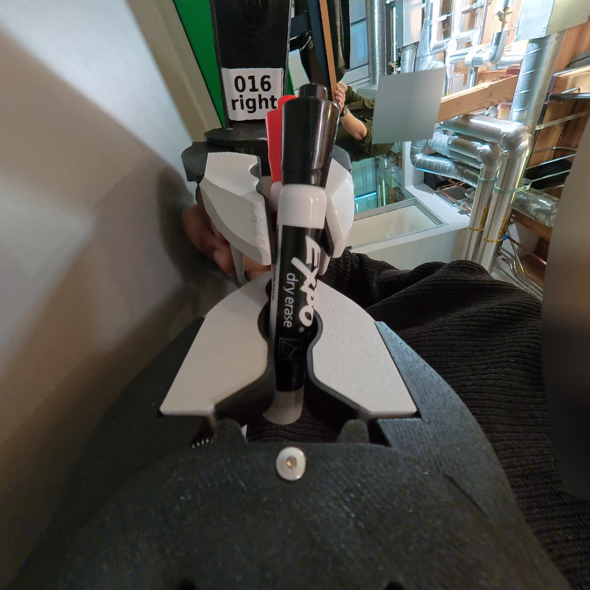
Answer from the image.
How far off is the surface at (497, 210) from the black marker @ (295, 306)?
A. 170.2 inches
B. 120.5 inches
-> B
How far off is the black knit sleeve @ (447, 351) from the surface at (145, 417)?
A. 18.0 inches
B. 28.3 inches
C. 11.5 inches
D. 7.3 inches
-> C
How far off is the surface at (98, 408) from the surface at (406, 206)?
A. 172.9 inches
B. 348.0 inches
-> A
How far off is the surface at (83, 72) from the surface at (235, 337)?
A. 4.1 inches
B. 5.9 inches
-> B
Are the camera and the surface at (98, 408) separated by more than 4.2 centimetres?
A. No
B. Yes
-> B
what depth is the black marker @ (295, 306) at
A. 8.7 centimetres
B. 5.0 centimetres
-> A
